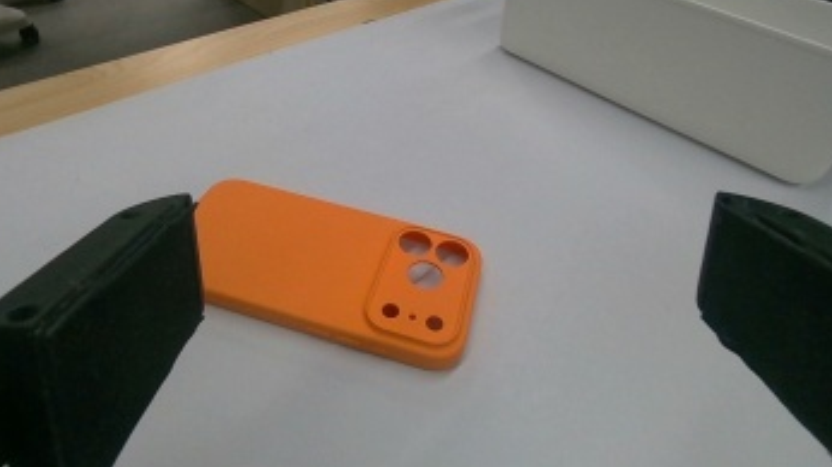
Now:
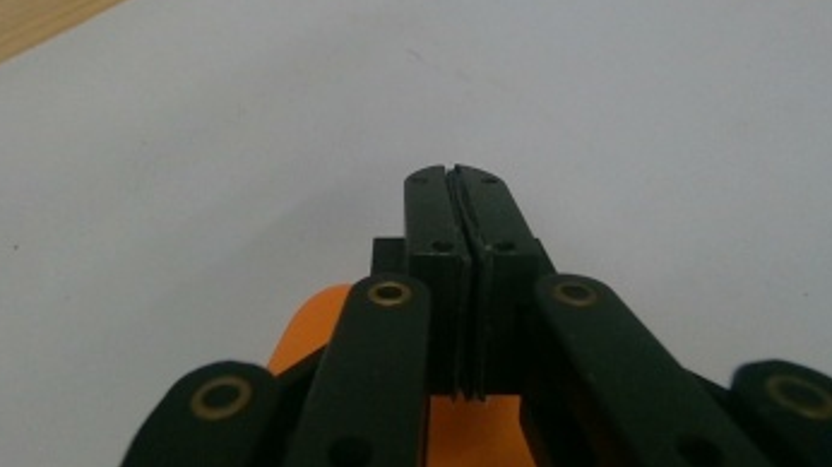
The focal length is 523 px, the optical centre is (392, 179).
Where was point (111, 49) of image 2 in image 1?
[118, 115]
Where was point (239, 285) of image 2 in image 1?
[181, 191]
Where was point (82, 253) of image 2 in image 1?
[107, 182]
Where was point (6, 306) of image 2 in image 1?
[70, 199]
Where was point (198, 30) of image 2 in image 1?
[163, 109]
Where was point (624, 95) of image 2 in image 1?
[354, 135]
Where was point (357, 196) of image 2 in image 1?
[235, 164]
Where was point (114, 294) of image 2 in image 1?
[123, 194]
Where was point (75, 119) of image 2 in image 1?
[101, 139]
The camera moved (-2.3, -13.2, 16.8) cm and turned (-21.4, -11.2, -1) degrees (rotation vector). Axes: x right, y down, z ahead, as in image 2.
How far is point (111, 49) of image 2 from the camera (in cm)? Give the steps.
Same point in image 1: (118, 115)
Lens distortion: small
Without the rotation = (118, 115) rotated by (21.4, 11.2, 1) degrees = (217, -93)
Disparity in y = -93 − 49 = -142 px
Pixels from centre = -93 − 179 = -272 px
Depth = (focal length × move down − pixels from centre × move ahead) / disparity = (523 × (-13.2) − (-272) × 16.8) / (-142) = (-6903.6 − (-4569.6)) / (-142) = -2334 / (-142) = 16.4 cm
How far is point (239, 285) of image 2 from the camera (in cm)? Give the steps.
Same point in image 1: (181, 191)
Lens distortion: small
Without the rotation = (181, 191) rotated by (21.4, 11.2, 1) degrees = (286, -10)
Disparity in y = -10 − 285 = -295 px
Pixels from centre = -10 − 179 = -189 px
Depth = (focal length × move down − pixels from centre × move ahead) / disparity = (523 × (-13.2) − (-189) × 16.8) / (-295) = (-6903.6 − (-3175.2)) / (-295) = -3728.4 / (-295) = 12.6 cm
